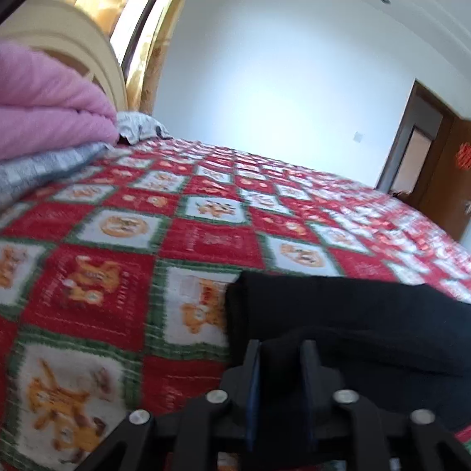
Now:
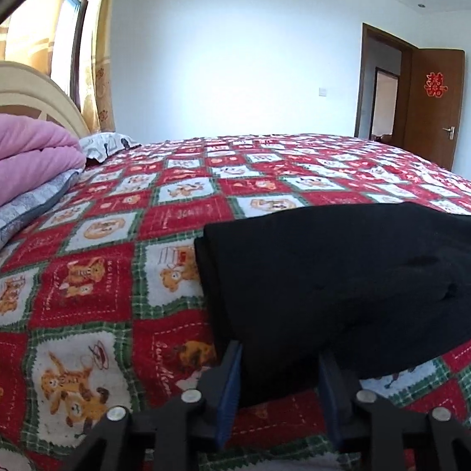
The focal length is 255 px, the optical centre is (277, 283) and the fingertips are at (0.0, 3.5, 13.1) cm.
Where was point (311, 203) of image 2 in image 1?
[340, 264]
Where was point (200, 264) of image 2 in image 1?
[229, 312]
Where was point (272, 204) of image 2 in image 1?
[301, 254]
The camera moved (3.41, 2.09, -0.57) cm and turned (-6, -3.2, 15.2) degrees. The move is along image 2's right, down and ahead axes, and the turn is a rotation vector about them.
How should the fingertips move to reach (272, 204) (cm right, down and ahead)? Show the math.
In image 1: (301, 254)
Lens distortion: small
With the camera's turn undone = (301, 254) rotated by (6, 3.2, -15.2) degrees = (304, 219)
Shift in x = 304 − 272 = 32 px
Pixels from centre = 304 − 277 = 27 px
Depth = (focal length × move right − pixels from centre × move ahead) / shift = (255 × 3.41 − 27 × (-0.57)) / 32 = (869.55 − (-15.39)) / 32 = 884.94 / 32 = 27.7 cm
Right of the camera ≈ -0.6 cm
Down from the camera ≈ -8.9 cm
From the fingertips = (right, down, depth) − fingertips = (-0.6, -8.9, 27.7) − (0.0, 3.5, 13.1) = (-0.6, -12.4, 14.6) cm
Between the fingers? no
